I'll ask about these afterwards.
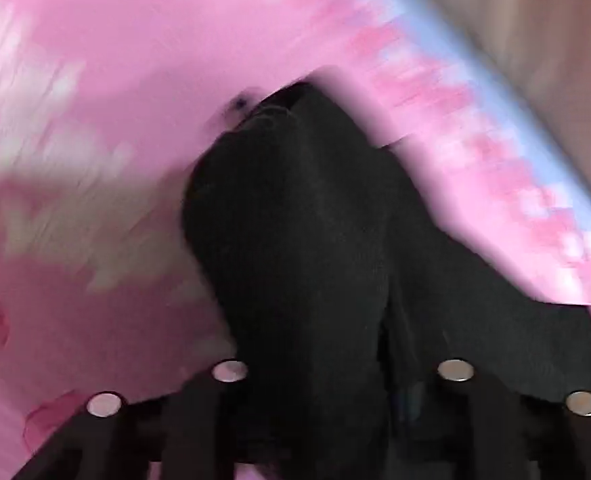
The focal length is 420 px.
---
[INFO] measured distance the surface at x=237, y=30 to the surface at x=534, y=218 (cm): 33.9
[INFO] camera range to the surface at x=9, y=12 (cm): 15.4
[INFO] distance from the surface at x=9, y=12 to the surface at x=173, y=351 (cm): 18.4
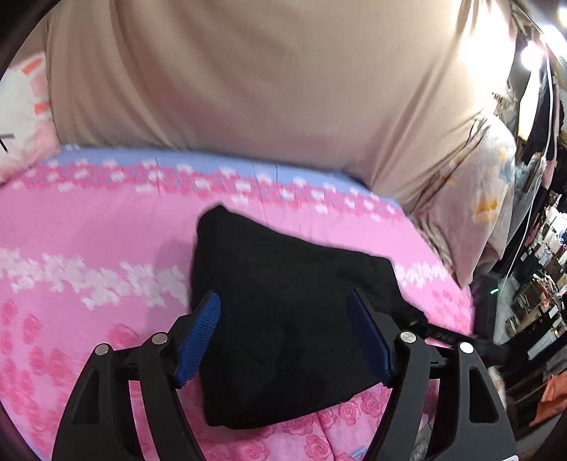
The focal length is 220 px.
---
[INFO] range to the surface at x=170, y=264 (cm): 28.3
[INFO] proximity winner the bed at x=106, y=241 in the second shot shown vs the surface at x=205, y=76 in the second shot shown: bed at x=106, y=241 in the second shot shown
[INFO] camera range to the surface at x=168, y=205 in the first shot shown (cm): 18.3
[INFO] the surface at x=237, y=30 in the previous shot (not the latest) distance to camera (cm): 24.5
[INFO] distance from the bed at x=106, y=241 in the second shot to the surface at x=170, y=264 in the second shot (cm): 12.1
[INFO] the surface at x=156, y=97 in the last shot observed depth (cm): 33.8
